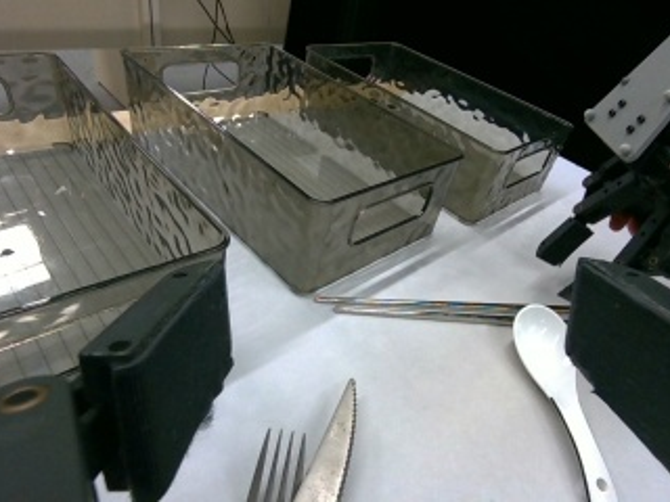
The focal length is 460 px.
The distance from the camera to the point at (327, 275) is 31 centimetres.
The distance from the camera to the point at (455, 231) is 40 centimetres.
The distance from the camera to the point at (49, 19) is 100 centimetres.
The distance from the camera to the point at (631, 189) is 29 centimetres.
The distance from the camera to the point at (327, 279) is 31 centimetres.
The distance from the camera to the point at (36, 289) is 27 centimetres.
